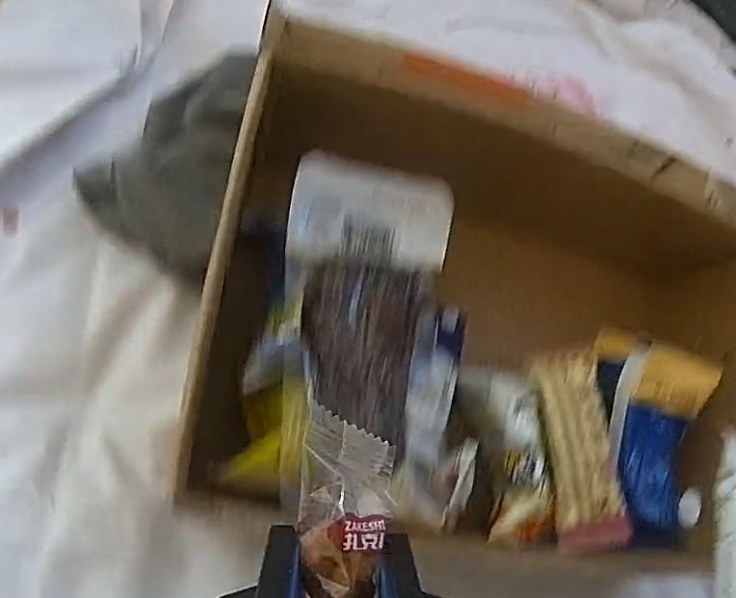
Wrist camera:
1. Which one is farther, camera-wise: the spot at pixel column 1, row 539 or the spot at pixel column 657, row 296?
The spot at pixel column 657, row 296.
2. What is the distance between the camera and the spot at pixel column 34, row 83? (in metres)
0.359 metres.
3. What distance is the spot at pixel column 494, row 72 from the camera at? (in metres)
0.574 metres.
